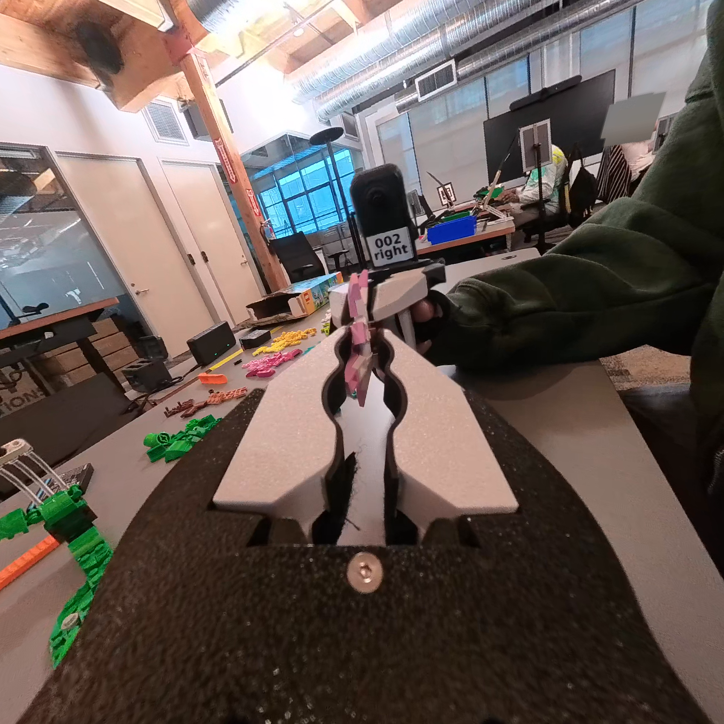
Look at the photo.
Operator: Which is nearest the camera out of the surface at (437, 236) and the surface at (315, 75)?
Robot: The surface at (437, 236)
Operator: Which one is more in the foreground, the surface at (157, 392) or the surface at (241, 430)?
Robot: The surface at (241, 430)
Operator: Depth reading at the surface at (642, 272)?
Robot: About 0.264 metres
